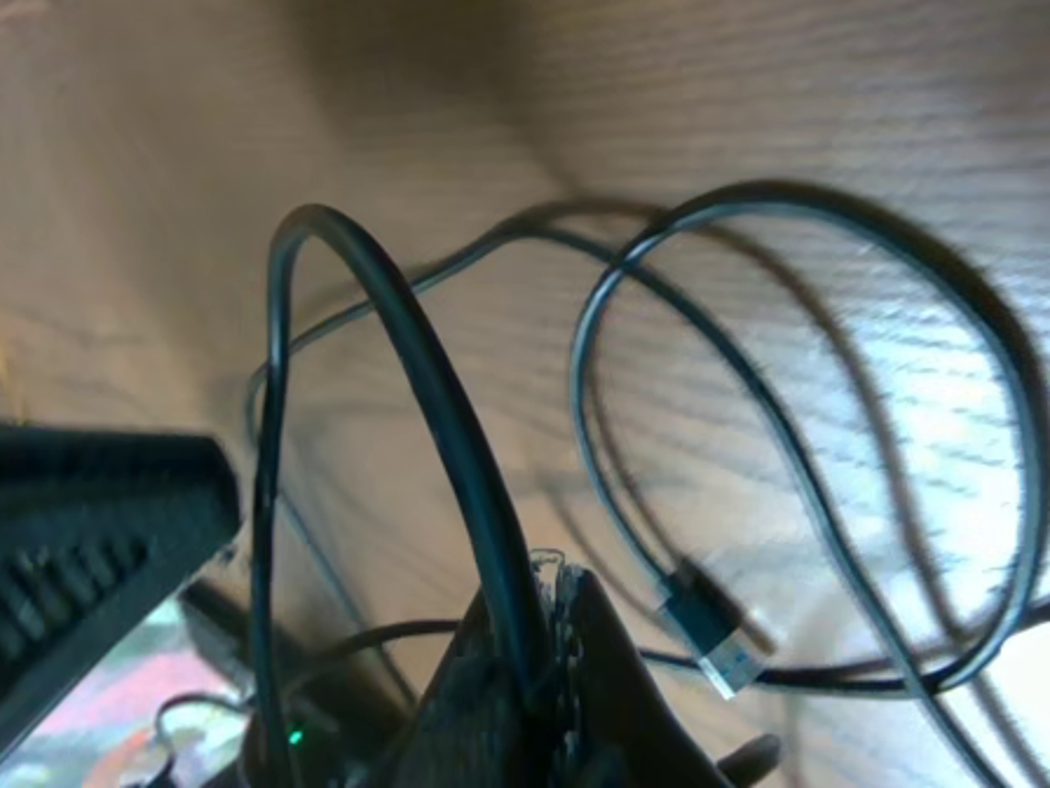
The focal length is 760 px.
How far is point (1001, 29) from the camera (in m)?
0.123
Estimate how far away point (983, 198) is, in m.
0.134
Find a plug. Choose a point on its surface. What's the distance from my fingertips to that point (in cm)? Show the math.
Where the fingertips would meet: pixel (523, 642), depth: about 9.5 cm
Plug: pixel (732, 648), depth: about 21.2 cm
Ahead = object depth - fingertip depth = 21.2 - 9.5 = 11.7 cm
Right of the fingertips: about 5.8 cm
Down from the fingertips: about 4.5 cm
Total distance = sqrt(ahead^2 + right^2 + down^2) = sqrt(11.7^2 + 5.8^2 + 4.5^2) = 13.8 cm
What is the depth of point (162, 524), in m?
0.141
